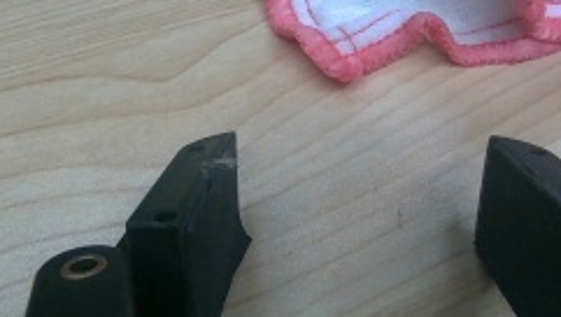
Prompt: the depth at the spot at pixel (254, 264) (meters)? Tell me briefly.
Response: Relative to the camera, the spot at pixel (254, 264) sits at a depth of 0.106 m.

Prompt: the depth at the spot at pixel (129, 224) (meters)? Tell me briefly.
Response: Relative to the camera, the spot at pixel (129, 224) sits at a depth of 0.069 m.

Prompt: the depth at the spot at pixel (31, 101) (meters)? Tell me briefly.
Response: Relative to the camera, the spot at pixel (31, 101) sits at a depth of 0.130 m.

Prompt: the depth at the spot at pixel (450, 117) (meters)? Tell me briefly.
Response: Relative to the camera, the spot at pixel (450, 117) sits at a depth of 0.121 m.

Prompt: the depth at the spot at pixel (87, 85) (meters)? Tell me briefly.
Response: Relative to the camera, the spot at pixel (87, 85) sits at a depth of 0.131 m.

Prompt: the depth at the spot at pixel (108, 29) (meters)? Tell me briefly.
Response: Relative to the camera, the spot at pixel (108, 29) sits at a depth of 0.140 m.

